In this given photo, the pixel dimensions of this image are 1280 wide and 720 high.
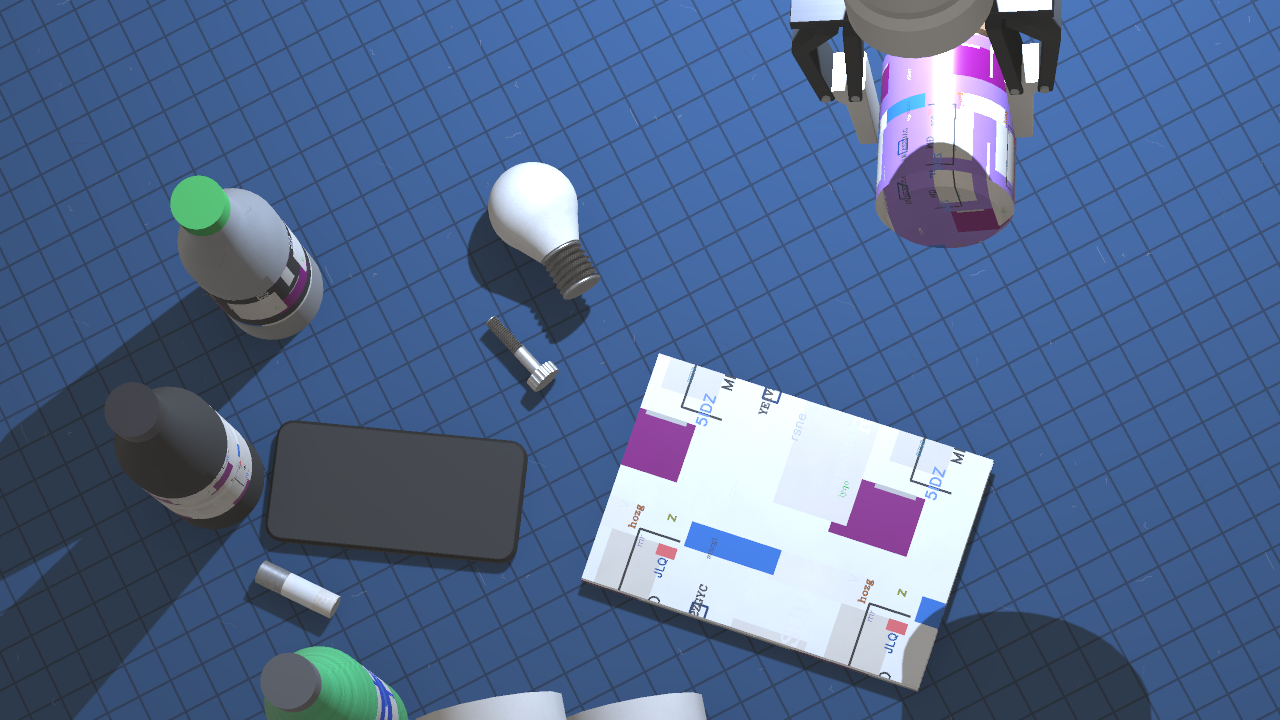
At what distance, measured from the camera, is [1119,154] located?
247.7 cm

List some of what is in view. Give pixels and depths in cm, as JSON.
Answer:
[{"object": "battery", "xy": [297, 589], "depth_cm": 245.9}, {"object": "bolt", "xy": [524, 356], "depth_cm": 247.4}]

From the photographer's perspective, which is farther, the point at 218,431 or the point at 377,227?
the point at 377,227

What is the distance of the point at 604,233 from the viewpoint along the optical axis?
8.194 feet

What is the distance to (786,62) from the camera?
250.7cm

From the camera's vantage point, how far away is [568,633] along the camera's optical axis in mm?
2454

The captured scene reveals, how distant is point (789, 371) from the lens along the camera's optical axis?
8.108ft

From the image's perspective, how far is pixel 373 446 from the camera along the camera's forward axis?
8.129 ft

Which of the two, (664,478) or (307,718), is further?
(664,478)

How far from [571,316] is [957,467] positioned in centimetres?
24.6

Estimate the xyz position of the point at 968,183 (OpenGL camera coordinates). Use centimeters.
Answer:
(16.5, 8.9, -212.0)

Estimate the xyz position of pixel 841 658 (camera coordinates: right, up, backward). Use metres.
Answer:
(0.116, -0.172, -2.427)

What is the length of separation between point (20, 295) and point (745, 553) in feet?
1.526

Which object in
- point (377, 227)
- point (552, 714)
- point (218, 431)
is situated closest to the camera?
point (552, 714)

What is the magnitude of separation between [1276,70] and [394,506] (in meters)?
0.579

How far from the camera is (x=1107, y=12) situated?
2494 mm

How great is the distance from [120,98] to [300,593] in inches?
12.86

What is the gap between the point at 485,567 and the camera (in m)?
2.466
